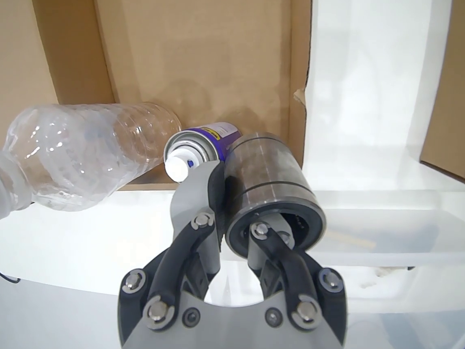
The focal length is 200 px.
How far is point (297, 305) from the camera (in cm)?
6.1
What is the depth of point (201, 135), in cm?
14.3
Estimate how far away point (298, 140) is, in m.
0.168
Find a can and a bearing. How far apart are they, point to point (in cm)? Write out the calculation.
Can: at (205, 143), depth ≈ 14.3 cm
Bearing: at (273, 176), depth ≈ 11.4 cm
Offset in the image plane ≈ 5.1 cm
Depth offset = 14.3 - 11.4 = 2.9 cm
Total distance = √(offset in the image plane² + depth offset²) = √(5.1² + 2.9²) = 5.9 cm
